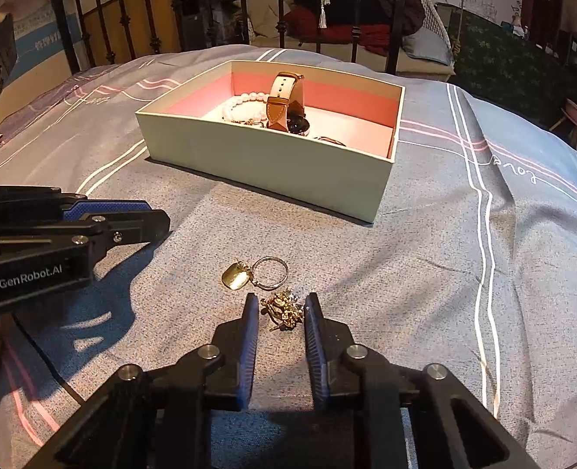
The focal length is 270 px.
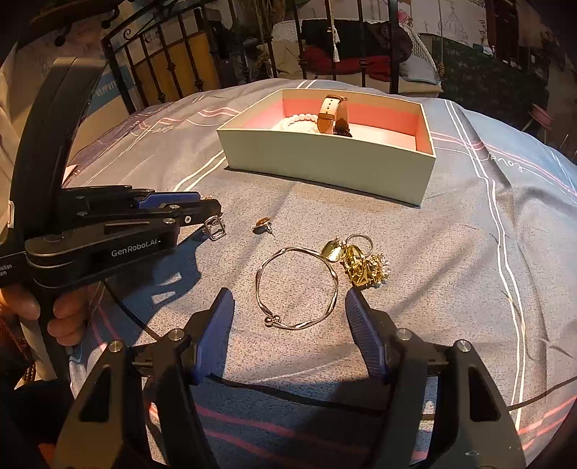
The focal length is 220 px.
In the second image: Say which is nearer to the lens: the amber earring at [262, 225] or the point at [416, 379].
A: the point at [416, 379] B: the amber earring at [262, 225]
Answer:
A
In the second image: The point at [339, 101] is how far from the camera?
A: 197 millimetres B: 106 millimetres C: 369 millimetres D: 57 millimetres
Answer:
A
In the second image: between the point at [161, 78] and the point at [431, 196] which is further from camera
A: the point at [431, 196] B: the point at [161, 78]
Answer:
B
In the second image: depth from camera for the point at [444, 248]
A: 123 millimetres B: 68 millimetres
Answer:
A
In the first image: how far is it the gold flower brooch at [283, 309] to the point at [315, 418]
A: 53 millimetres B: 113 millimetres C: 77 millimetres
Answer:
A
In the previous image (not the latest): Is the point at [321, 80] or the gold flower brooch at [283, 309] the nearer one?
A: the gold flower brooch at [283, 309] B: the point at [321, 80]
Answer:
A
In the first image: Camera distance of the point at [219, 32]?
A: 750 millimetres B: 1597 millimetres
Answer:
B
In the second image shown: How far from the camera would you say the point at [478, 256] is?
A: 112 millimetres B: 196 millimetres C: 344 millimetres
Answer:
A
